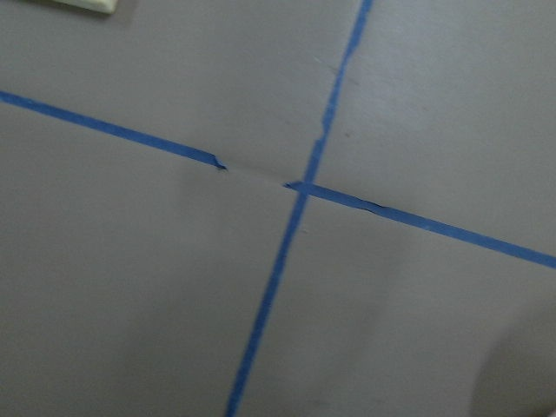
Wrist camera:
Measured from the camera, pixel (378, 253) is 34.8 centimeters away.
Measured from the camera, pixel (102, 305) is 34.5 centimeters away.
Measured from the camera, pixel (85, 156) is 36.1 centimeters away.
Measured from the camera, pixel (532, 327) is 33.9 centimeters away.
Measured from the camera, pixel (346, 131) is 36.0 centimeters away.
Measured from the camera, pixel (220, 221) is 35.2 centimeters away.
